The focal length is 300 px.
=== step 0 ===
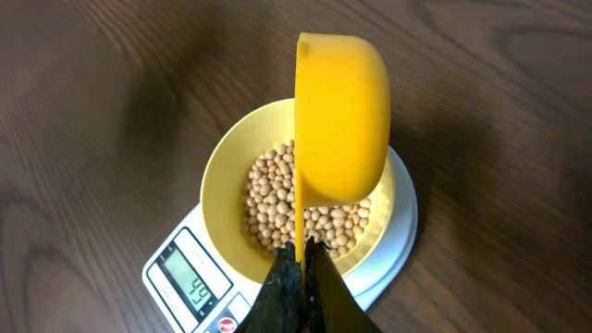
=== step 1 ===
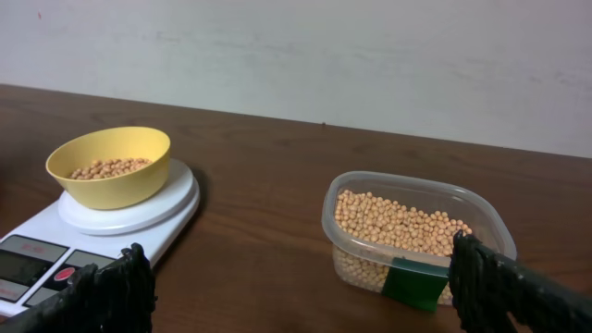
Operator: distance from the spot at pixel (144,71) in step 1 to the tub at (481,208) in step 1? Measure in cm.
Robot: About 66.1 centimeters
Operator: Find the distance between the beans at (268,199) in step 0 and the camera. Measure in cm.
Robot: About 21.1 centimeters
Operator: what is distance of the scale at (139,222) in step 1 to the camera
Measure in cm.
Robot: About 29.9 centimeters
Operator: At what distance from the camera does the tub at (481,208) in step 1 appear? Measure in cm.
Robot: About 29.0 centimeters
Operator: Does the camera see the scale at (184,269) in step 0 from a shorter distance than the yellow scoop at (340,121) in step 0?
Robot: No
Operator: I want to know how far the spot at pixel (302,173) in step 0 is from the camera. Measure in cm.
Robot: About 9.3 centimeters
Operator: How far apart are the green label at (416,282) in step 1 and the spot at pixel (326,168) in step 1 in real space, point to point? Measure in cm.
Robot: About 24.6 centimeters
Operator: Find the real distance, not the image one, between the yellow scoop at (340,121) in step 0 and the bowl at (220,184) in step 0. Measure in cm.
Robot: About 13.1 centimeters
